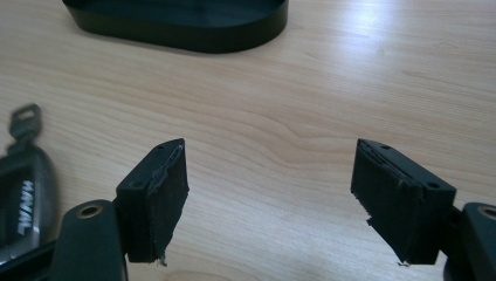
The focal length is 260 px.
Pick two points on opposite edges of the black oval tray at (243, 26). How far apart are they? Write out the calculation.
Real size ≈ 25.2 cm
Opposite edges: (78, 26), (284, 26)
Size in the image = 284 - 78 = 206 px
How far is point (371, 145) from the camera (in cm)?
8.9
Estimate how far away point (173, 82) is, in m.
0.245
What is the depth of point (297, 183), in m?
0.171
